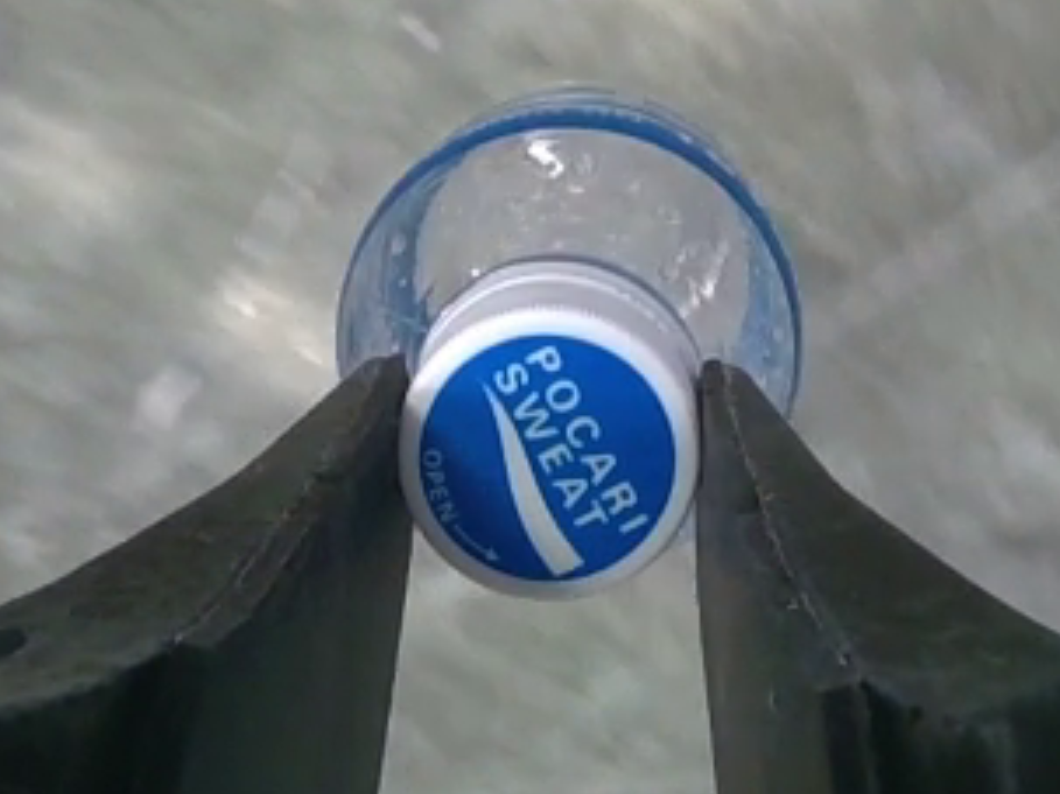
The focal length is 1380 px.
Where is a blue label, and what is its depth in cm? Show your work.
Position in the image: (547, 442)
Edges: (418, 459), (673, 459)
Span in the image = 673 - 418 = 255 px
Actual span ≈ 2.4 cm
Depth = focal length * actual span / span in the image = 1380 * 2.4 / 255 = 13.0 cm
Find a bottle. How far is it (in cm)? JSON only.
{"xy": [554, 271], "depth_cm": 14.1}
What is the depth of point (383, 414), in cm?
12.6
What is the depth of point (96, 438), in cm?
43.1
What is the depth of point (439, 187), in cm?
17.4
